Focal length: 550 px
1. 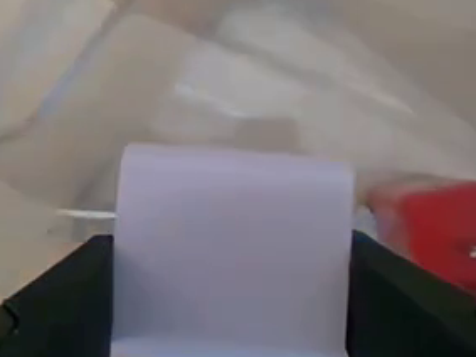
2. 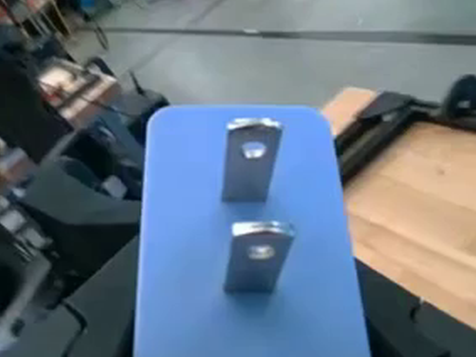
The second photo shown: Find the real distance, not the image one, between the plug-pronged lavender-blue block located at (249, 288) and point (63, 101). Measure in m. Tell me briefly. ~2.023 metres
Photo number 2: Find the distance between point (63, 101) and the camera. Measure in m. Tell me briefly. 1.962 metres.
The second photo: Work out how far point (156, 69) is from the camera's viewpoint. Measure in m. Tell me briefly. Close to 4.754 metres.
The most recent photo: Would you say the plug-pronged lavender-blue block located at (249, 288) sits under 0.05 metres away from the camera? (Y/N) N
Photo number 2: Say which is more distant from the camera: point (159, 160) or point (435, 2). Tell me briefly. It would be point (435, 2).
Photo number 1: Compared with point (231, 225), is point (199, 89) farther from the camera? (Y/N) Y
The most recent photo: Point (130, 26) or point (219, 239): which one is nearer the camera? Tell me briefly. That would be point (219, 239).
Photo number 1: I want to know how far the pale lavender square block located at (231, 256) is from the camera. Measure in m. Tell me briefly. The pale lavender square block located at (231, 256) sits about 0.099 metres away.
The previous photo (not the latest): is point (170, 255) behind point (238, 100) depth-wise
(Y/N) N
